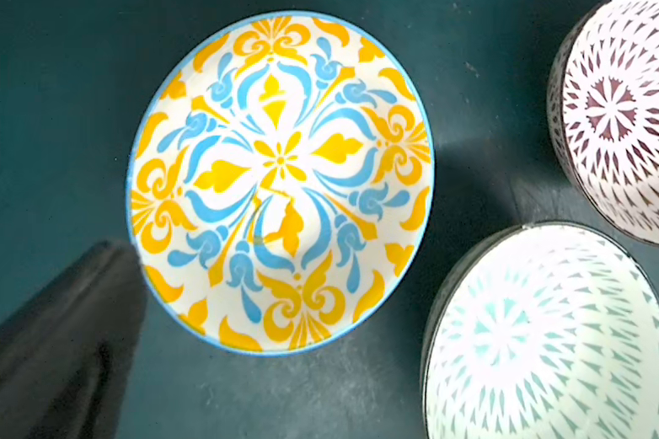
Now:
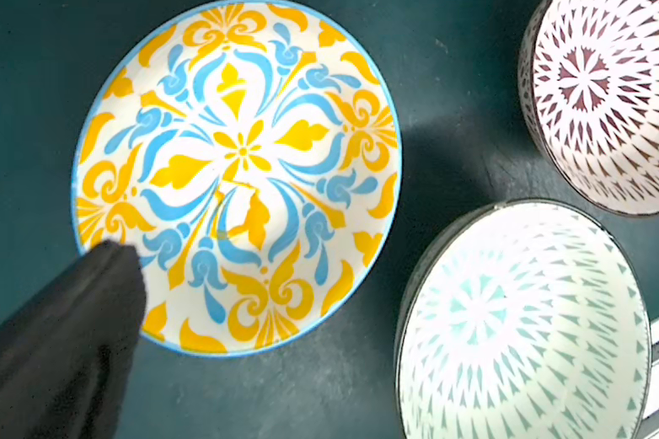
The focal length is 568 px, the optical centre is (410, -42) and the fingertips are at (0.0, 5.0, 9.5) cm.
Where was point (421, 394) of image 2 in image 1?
[444, 412]
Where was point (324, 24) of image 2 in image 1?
[364, 41]
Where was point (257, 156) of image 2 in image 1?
[294, 166]
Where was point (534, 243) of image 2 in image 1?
[559, 268]
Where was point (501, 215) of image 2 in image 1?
[528, 236]
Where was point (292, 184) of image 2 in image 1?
[326, 196]
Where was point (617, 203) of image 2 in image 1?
[643, 232]
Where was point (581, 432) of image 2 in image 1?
out of view
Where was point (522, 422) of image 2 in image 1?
out of view
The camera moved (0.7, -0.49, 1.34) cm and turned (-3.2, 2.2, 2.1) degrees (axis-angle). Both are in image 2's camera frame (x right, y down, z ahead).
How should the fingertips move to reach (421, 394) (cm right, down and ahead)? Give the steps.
Same point in image 1: (444, 412)
Lens distortion: small
Without the rotation = (444, 412) rotated by (3.2, -2.2, -2.1) degrees = (437, 360)
Disparity in y = 360 - 394 = -34 px
Pixels from centre = 360 - (-42) = 402 px
Depth = (focal length · move down - pixels from centre · move ahead) / disparity = (568 · (-0.49) - 402 · 1.34) / (-34) = (-278.32 - 538.68) / (-34) = -817 / (-34) = 24.0 cm
Right of the camera ≈ 0.4 cm
Down from the camera ≈ 17.3 cm
From the fingertips = (right, down, depth) - fingertips = (0.4, 17.3, 24.0) - (0.0, 5.0, 9.5) = (0.4, 12.3, 14.5) cm
Would the fingertips close on that exact spot? no
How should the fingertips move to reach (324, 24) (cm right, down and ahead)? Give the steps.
Same point in image 1: (364, 41)
Lens distortion: small
Without the rotation = (364, 41) rotated by (3.2, -2.2, -2.1) degrees = (345, 11)
Disparity in x = 345 - 324 = 21 px
Pixels from centre = 345 - 410 = -65 px
Depth = (focal length · move right - pixels from centre · move ahead) / disparity = (568 · 0.7 - (-65) · 1.34) / 21 = (397.6 - (-87.1)) / 21 = 484.7 / 21 = 23.1 cm
Right of the camera ≈ -3.5 cm
Down from the camera ≈ 2.5 cm
From the fingertips = (right, down, depth) - fingertips = (-3.5, 2.5, 23.1) - (0.0, 5.0, 9.5) = (-3.5, -2.5, 13.6) cm
Would the fingertips close on that exact spot? no
